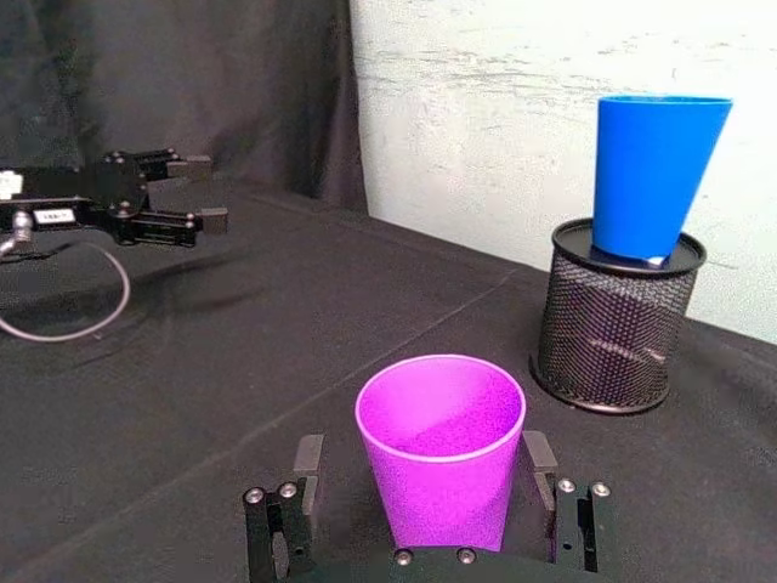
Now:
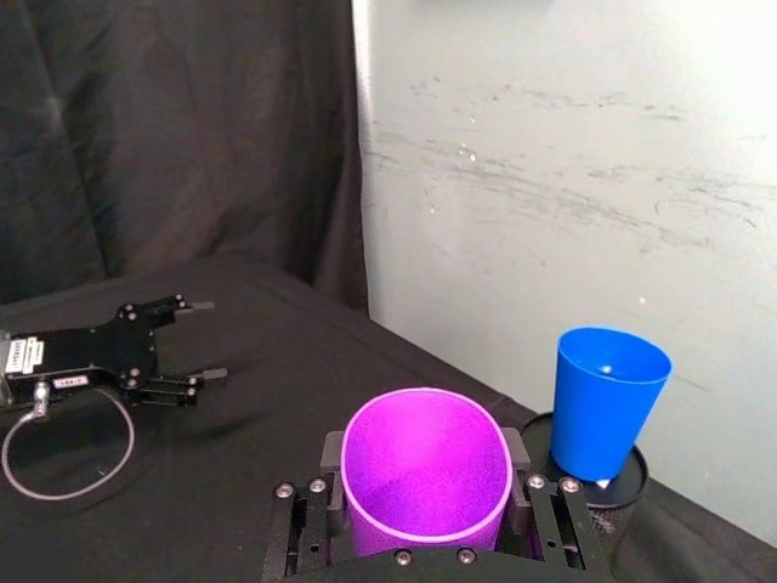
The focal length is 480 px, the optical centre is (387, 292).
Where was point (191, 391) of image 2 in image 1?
[189, 224]
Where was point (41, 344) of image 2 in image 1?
[20, 178]
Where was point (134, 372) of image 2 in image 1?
[124, 204]
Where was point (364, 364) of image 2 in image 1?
[373, 249]
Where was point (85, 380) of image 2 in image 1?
[71, 216]
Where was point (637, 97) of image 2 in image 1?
out of view
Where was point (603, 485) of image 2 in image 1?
[656, 262]
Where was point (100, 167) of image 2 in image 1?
[82, 80]
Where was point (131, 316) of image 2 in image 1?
[119, 160]
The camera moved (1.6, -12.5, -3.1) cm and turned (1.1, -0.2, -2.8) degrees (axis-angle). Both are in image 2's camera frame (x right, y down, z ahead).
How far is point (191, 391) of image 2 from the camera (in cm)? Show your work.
Match in image 1: (189, 224)
Lens distortion: small
With the camera's turn undone = (189, 224) rotated by (-1.1, 0.2, 2.8) degrees = (195, 224)
Disparity in y = 224 − 391 = -167 px
Pixels from centre = 224 − 292 = -68 px
Depth = (focal length × move down − pixels from centre × move ahead) / disparity = (480 × (-12.5) − (-68) × (-3.1)) / (-167) = (-6000 − 210.8) / (-167) = -6210.8 / (-167) = 37.2 cm
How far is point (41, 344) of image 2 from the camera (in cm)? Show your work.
Match in image 1: (20, 178)
Lens distortion: small
With the camera's turn undone = (20, 178) rotated by (-1.1, 0.2, 2.8) degrees = (30, 170)
Disparity in y = 170 − 344 = -174 px
Pixels from centre = 170 − 292 = -122 px
Depth = (focal length × move down − pixels from centre × move ahead) / disparity = (480 × (-12.5) − (-122) × (-3.1)) / (-174) = (-6000 − 378.2) / (-174) = -6378.2 / (-174) = 36.7 cm
